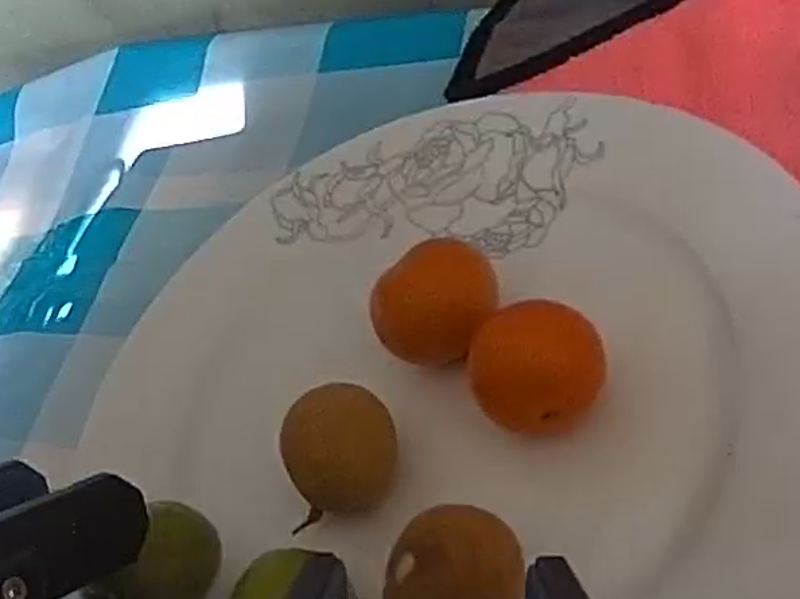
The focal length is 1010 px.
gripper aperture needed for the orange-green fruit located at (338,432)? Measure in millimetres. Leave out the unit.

27

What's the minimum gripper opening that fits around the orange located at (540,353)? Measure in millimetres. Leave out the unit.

29

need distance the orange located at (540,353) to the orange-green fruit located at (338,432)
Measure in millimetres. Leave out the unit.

50

